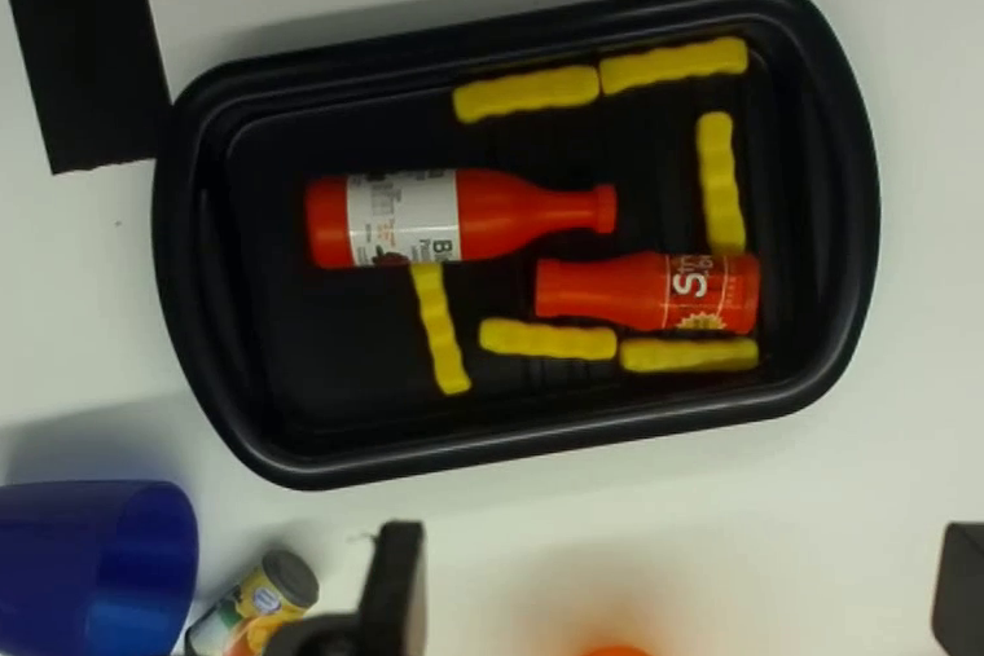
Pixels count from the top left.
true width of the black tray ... 155 mm
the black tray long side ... 259 mm
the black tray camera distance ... 368 mm
